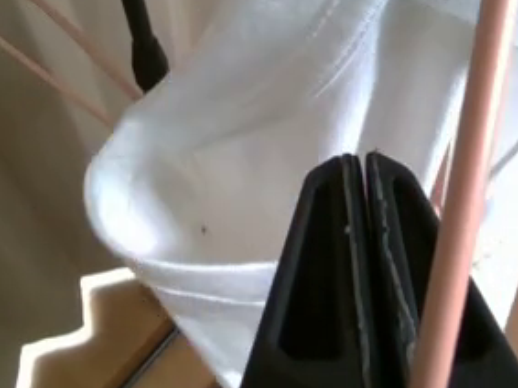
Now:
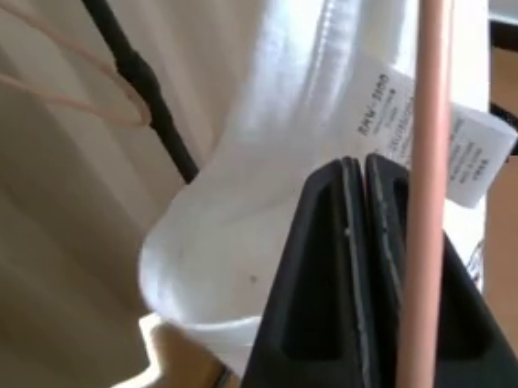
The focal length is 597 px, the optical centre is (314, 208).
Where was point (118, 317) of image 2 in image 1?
[61, 270]
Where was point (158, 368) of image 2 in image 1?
[90, 330]
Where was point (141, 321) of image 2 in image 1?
[83, 279]
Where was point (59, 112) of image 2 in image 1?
[53, 62]
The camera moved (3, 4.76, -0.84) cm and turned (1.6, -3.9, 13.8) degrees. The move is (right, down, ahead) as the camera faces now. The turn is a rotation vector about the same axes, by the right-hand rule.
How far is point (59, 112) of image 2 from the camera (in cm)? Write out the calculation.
Match in image 1: (53, 62)
Lens distortion: small
Corrected for the turn = (53, 62) rotated by (-1.6, 3.9, -13.8) degrees = (77, 143)
Disparity in y = 143 - 112 = 31 px
Pixels from centre = 143 - 208 = -65 px
Depth = (focal length · move down - pixels from centre · move ahead) / disparity = (597 · 4.76 - (-65) · (-0.84)) / 31 = (2841.72 - 54.6) / 31 = 2787.12 / 31 = 89.9 cm
